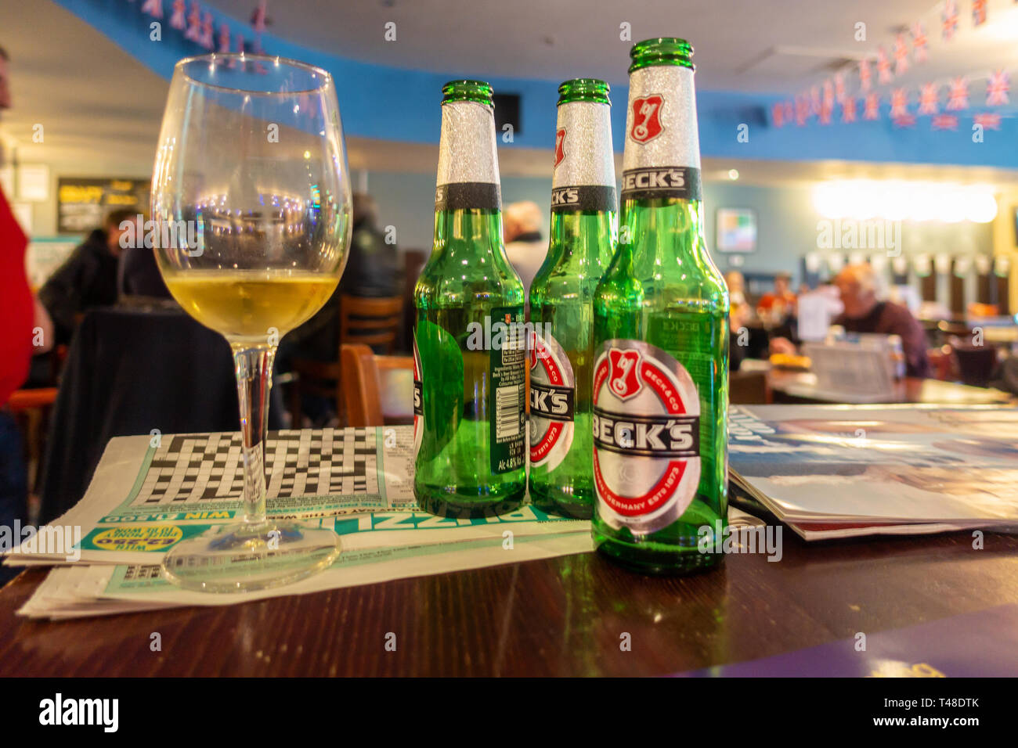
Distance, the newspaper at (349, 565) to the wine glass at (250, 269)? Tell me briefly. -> About 128 mm.
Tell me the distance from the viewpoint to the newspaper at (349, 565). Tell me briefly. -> I'd estimate 361 mm.
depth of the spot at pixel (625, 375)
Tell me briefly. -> Somewhere near 356 mm.
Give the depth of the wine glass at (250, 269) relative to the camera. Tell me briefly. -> Around 368 mm.
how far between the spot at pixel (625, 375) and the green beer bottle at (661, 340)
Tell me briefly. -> About 23 mm apart.
